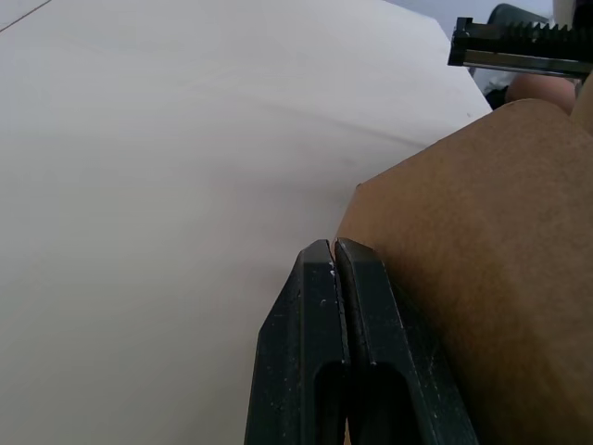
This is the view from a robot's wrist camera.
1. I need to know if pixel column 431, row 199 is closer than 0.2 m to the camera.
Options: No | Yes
Yes
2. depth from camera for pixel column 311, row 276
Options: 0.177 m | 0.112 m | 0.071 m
0.071 m
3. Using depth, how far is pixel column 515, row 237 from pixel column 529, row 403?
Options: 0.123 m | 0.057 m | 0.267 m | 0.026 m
0.026 m
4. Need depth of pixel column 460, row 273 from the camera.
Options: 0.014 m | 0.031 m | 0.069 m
0.069 m
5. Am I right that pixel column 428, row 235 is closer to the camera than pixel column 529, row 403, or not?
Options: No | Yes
No
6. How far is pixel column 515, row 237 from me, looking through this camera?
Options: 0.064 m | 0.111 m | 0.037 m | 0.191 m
0.064 m
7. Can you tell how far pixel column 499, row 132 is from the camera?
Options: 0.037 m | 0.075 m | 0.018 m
0.075 m
